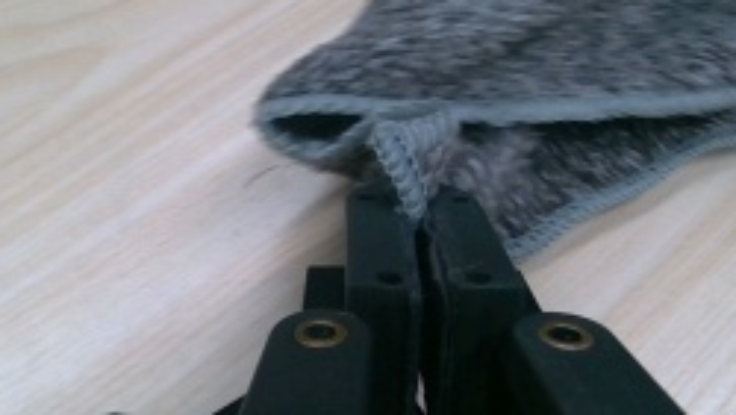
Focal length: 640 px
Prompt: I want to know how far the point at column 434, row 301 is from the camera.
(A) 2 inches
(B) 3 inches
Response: (B)

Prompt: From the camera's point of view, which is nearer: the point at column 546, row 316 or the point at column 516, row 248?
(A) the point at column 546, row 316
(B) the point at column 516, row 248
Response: (A)

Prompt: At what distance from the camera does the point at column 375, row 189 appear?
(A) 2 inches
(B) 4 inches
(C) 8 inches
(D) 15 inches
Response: (B)

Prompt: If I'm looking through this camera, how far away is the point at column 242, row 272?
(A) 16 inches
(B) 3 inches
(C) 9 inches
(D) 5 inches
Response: (D)

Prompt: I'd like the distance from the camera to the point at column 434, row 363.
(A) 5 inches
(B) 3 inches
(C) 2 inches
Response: (B)

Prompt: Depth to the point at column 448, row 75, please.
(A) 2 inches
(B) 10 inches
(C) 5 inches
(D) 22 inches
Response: (C)

